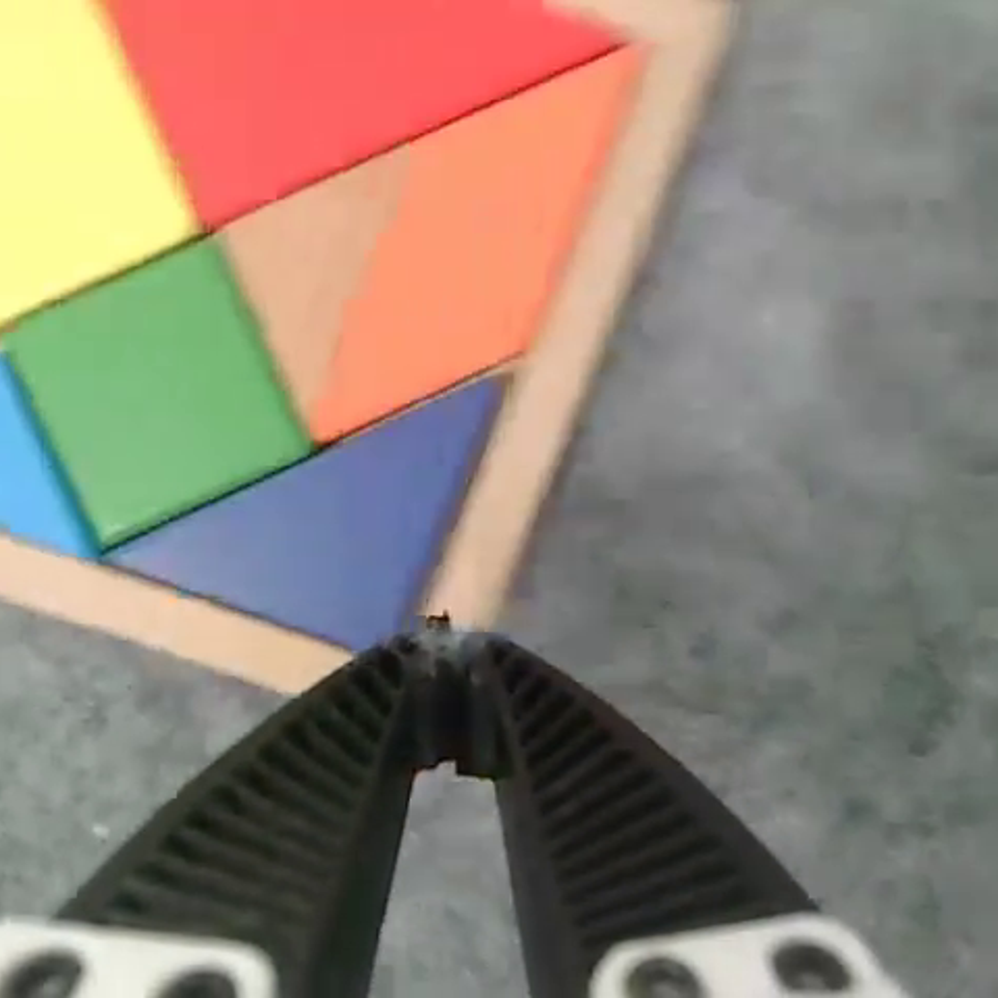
width of the green wooden square - 4 centimeters
